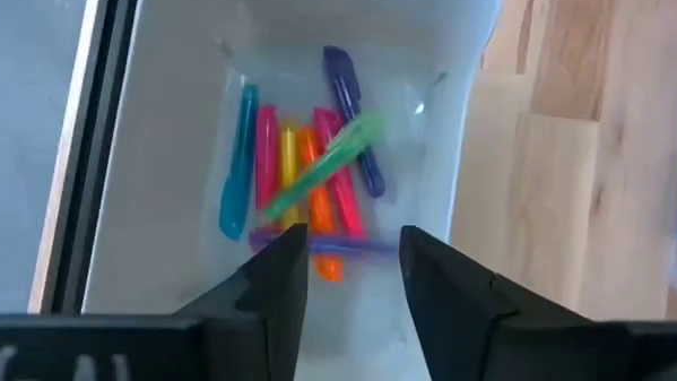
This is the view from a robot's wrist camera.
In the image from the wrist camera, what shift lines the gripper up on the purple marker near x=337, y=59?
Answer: left by 0.6 cm; up by 5.0 cm
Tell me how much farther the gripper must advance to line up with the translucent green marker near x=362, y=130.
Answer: around 9.2 cm
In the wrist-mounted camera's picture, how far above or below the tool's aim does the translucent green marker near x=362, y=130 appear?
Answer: up by 1.5 cm
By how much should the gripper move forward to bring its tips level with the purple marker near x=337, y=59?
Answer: around 12.1 cm
